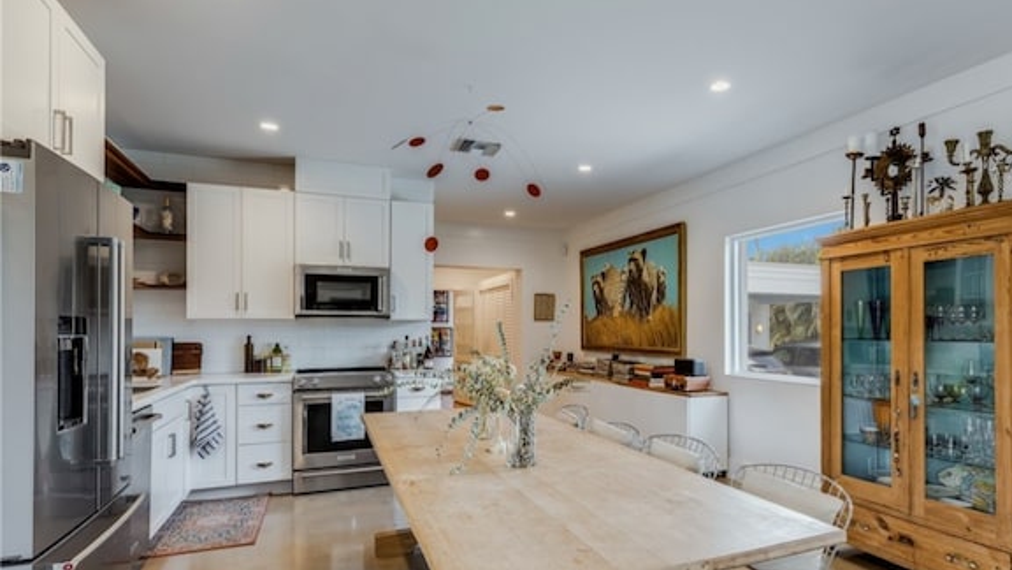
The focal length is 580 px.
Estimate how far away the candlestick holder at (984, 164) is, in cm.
285.5
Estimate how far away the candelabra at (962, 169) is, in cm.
297.1
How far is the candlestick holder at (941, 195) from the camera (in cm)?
318.2
